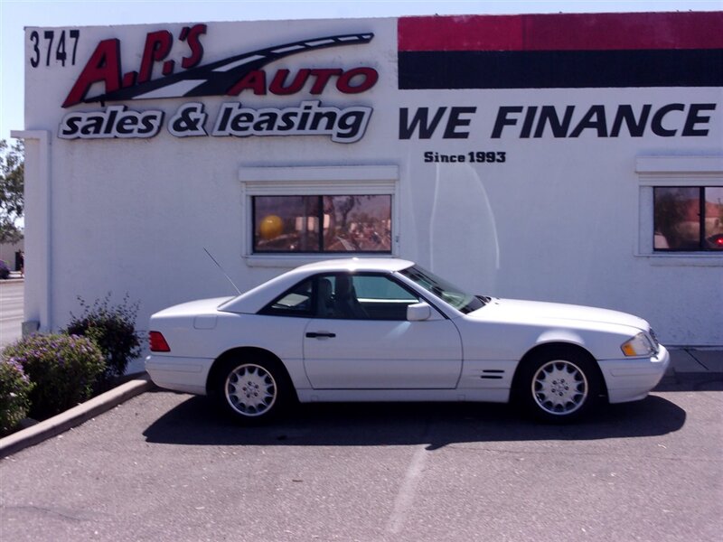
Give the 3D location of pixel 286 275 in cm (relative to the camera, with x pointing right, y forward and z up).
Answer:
(-72, 817, -4)

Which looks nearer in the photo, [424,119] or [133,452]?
[133,452]

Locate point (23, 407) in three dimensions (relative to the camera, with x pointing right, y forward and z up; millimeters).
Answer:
(-3018, 7633, -1221)

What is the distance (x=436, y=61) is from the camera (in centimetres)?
1187

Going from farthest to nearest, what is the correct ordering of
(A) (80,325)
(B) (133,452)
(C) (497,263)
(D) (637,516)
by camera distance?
(C) (497,263) > (A) (80,325) > (B) (133,452) > (D) (637,516)

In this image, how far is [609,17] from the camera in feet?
38.2

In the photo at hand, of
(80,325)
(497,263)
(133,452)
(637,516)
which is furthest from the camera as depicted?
(497,263)

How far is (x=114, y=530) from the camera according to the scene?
534cm

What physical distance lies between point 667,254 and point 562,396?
16.1 feet

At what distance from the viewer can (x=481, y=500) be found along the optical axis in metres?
5.75

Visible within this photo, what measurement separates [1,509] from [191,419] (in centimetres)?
262

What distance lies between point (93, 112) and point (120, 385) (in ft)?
15.2

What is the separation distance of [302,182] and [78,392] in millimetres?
4752

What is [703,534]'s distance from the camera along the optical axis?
5.11 metres

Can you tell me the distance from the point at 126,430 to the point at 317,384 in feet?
5.95

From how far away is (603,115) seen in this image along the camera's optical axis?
11.7m

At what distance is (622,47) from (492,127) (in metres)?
2.05

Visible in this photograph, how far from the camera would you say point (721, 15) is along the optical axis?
11.6m

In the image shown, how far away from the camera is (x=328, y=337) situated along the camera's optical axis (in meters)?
7.76

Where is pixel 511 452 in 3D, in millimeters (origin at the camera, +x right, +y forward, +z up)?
(1202, 6879, -1456)

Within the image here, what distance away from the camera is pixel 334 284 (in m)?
8.05

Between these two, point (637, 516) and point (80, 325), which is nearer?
point (637, 516)

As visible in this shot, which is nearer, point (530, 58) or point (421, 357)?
point (421, 357)
